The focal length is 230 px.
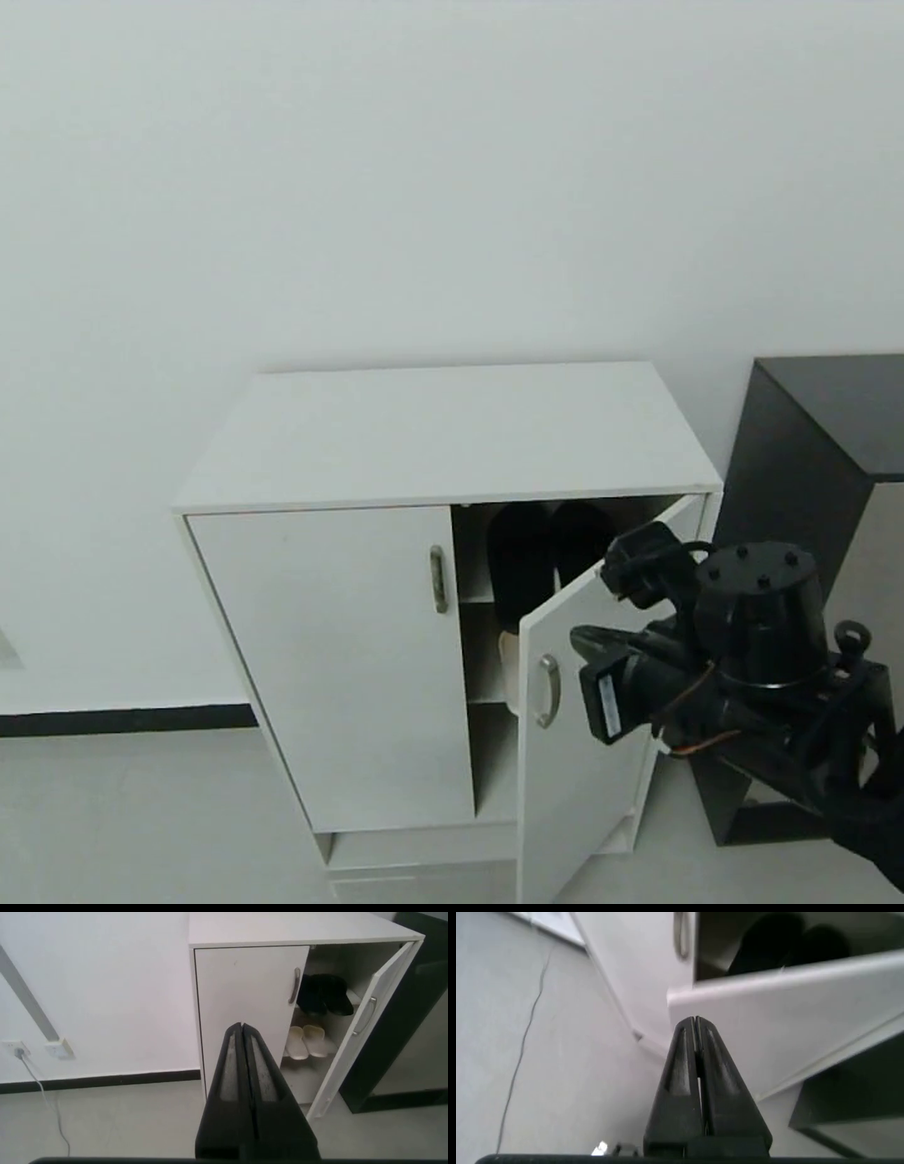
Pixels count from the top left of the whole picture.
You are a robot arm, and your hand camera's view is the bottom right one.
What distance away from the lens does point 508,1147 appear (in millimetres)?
902

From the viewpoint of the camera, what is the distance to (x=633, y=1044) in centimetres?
100.7

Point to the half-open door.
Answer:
[805,996]

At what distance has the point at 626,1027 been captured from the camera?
1.027 metres
